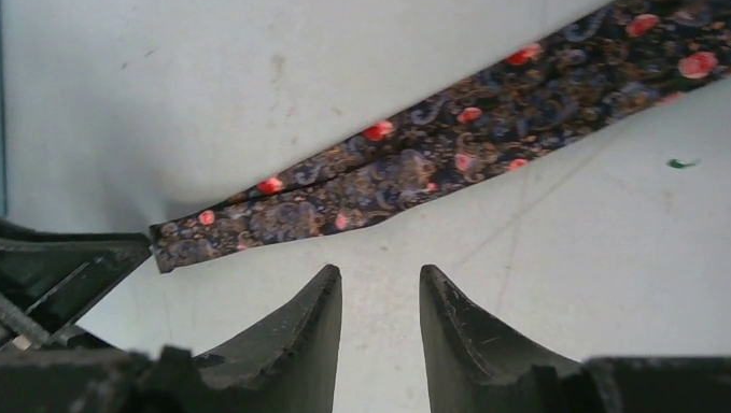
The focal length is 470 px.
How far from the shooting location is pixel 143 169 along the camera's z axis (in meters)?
0.379

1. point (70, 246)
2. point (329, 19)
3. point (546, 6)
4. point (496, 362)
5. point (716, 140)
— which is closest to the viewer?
point (496, 362)

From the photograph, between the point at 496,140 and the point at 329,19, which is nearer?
the point at 496,140

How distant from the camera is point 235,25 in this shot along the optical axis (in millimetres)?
322

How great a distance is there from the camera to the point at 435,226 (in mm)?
270

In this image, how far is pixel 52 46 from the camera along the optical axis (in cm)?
41.7

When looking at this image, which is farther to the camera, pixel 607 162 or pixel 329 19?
pixel 329 19

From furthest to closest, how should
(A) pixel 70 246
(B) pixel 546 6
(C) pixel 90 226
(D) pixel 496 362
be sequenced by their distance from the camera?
(C) pixel 90 226, (A) pixel 70 246, (B) pixel 546 6, (D) pixel 496 362

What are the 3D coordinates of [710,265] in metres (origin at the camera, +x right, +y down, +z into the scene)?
(0.161, 0.027, 0.209)

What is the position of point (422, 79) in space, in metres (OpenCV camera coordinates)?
(0.033, -0.072, 0.265)

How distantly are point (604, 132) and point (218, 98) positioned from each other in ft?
0.829

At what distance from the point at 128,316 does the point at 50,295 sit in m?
0.107

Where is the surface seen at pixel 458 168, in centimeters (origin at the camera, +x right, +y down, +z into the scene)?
(5.0, -2.0, 24.9)

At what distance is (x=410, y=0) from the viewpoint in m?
0.263

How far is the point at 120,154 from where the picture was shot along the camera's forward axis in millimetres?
391

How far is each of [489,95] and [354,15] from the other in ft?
0.320

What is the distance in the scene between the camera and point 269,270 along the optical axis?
0.330 metres

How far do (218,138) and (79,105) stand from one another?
0.162m

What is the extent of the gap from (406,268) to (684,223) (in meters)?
0.147

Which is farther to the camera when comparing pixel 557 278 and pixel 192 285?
pixel 192 285

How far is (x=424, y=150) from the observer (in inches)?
10.16

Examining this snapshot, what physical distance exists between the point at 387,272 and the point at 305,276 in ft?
0.203

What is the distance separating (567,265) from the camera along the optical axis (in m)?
0.238
